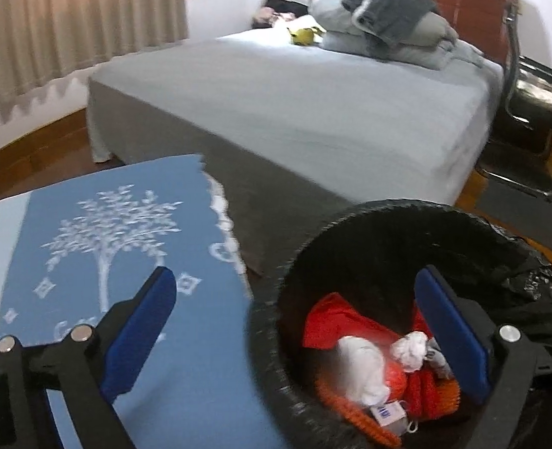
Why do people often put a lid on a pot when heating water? A lid traps heat and steam, so the water boils faster.
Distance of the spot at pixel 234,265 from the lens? 13.4 in
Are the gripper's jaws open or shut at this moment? The gripper is open, with its fingers spread wide apart.
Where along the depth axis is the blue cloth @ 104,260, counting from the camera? 12.9 in
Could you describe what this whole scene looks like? This is a bedroom-like room with a large bed covered by a grey sheet and some folded grey bedding on top. In front are a blue surface with a white tree pattern and a round black container holding red, white and orange items. Dark gripper fingers with blue pads reach in from the lower edge.
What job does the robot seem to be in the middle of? It seems to be putting items into or taking them out of a round black container.
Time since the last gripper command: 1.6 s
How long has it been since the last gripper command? 1.6 s
